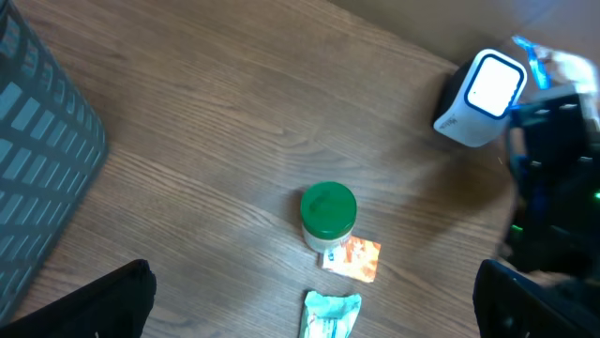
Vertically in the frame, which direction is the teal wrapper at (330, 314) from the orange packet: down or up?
down
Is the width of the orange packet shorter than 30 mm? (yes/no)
no
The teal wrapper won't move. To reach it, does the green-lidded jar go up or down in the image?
down
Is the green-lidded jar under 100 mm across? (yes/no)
yes
